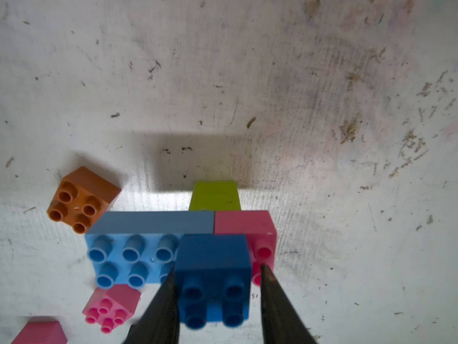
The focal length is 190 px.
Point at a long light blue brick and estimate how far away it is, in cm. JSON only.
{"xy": [131, 257], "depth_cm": 9.5}
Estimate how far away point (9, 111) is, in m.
0.125
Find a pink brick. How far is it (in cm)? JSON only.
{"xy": [244, 223], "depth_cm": 9.9}
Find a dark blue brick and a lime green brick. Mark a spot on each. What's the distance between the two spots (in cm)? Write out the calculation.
Dark blue brick: at (213, 275), depth ≈ 7.7 cm
Lime green brick: at (215, 196), depth ≈ 13.0 cm
Offset in the image plane ≈ 2.2 cm
Depth offset = 13.0 - 7.7 = 5.3 cm
Straight-line distance = √(offset in the image plane² + depth offset²) = √(2.2² + 5.3²) = 5.7 cm
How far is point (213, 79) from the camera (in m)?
0.127
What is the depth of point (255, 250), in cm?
9.3
